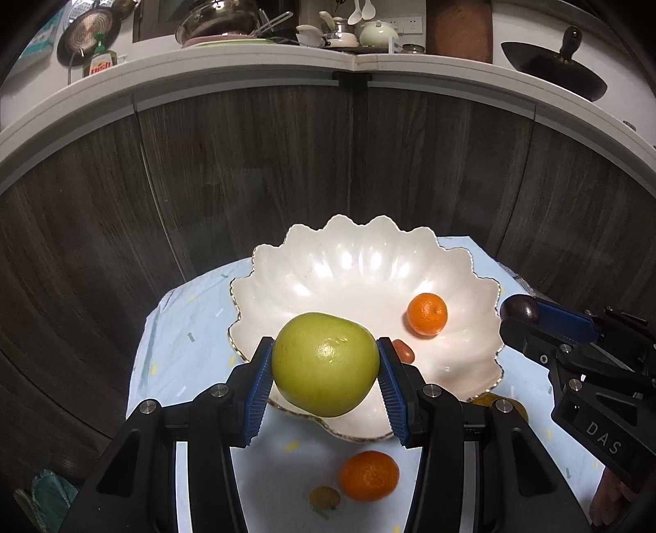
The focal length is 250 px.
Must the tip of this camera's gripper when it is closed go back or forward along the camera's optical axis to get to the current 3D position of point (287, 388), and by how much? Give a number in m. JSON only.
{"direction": "back", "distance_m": 0.041}

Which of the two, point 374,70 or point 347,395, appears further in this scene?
point 374,70

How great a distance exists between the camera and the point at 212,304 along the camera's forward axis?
11.97 inches

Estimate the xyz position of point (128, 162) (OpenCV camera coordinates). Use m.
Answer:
(-0.257, -0.152, 0.227)

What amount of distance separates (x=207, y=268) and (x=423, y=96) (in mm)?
509

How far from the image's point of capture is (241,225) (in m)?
0.425

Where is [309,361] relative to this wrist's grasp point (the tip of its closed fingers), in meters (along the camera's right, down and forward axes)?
(-0.005, -0.005, -0.043)

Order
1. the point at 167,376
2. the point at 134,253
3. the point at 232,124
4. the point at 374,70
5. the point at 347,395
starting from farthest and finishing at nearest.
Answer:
1. the point at 374,70
2. the point at 232,124
3. the point at 134,253
4. the point at 167,376
5. the point at 347,395

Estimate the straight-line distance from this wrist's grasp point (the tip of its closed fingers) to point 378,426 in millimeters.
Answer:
91

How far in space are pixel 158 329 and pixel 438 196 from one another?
20.85 inches

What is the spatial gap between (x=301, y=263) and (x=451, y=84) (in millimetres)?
410

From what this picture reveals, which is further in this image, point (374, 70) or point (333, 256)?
point (374, 70)

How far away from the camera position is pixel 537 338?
9.5 centimetres

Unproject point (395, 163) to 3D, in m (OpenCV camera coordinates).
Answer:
(0.150, -0.245, 0.482)

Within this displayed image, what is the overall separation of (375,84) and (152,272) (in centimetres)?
54.5

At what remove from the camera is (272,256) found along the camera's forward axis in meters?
0.288

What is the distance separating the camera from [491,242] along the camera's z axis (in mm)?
413

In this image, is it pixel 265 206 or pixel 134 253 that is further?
pixel 265 206

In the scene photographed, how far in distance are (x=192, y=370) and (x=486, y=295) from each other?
332 mm

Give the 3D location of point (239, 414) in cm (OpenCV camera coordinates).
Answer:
(-2.7, 4.2, 6.7)

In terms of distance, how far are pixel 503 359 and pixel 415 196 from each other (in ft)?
1.232

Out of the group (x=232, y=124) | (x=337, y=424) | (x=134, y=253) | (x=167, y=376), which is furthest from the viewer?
(x=232, y=124)

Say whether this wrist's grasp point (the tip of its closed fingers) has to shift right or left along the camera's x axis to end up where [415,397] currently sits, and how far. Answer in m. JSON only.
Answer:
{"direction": "right", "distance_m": 0.030}

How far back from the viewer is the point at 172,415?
0.212ft

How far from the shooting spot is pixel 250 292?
249 mm

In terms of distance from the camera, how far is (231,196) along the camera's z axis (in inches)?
14.99

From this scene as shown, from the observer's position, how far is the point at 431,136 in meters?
0.392
